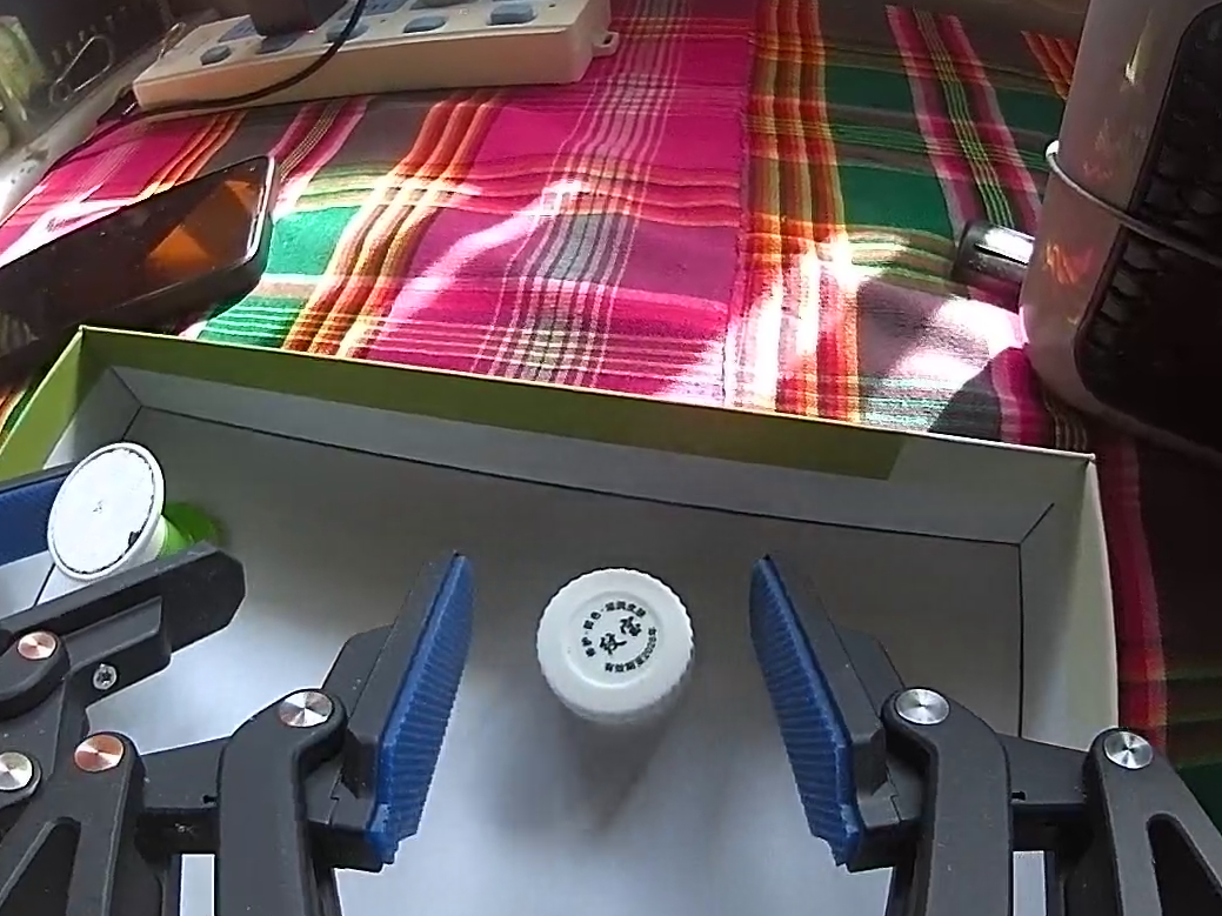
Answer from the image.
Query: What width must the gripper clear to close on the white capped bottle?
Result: 1 inch
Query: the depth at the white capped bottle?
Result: 5 inches
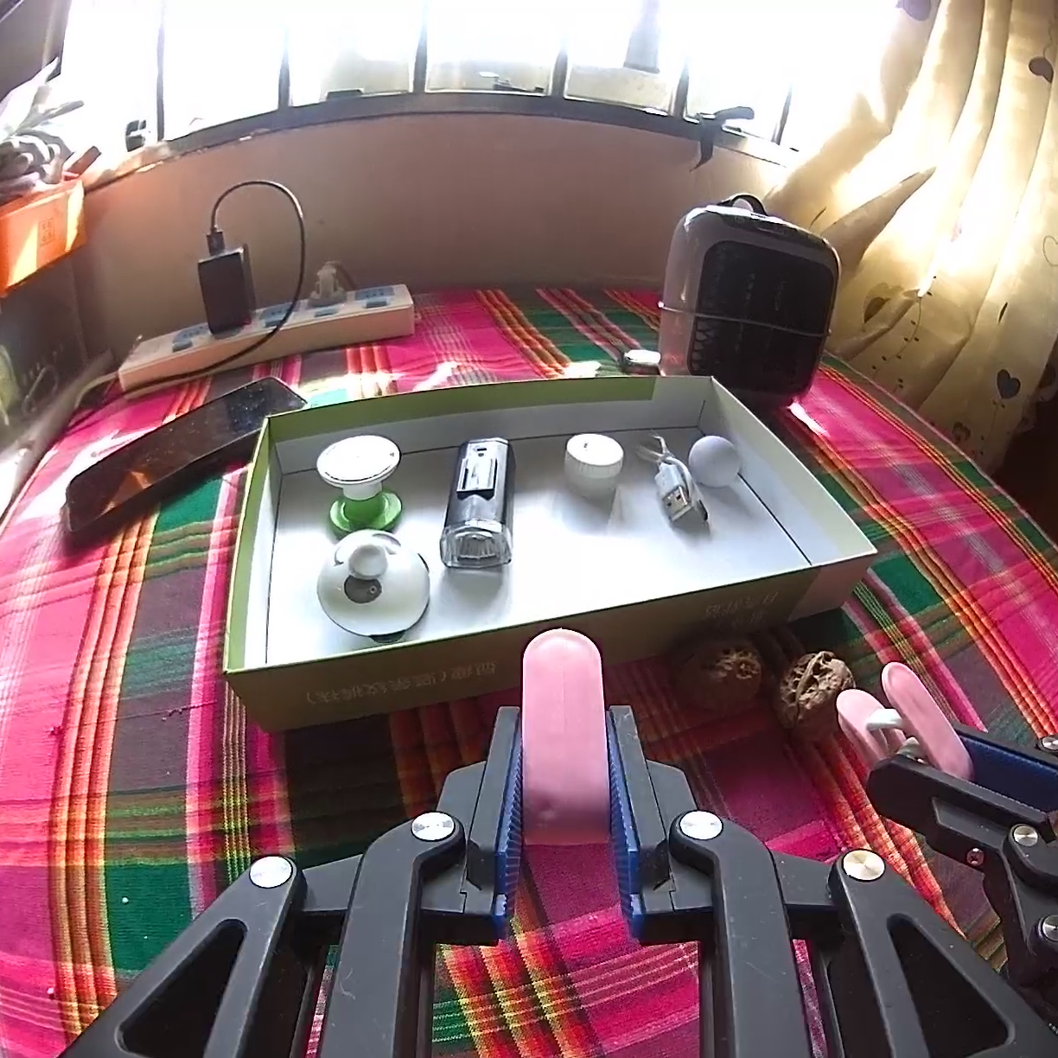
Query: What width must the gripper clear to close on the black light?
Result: 1 inch
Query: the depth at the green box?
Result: 6 inches
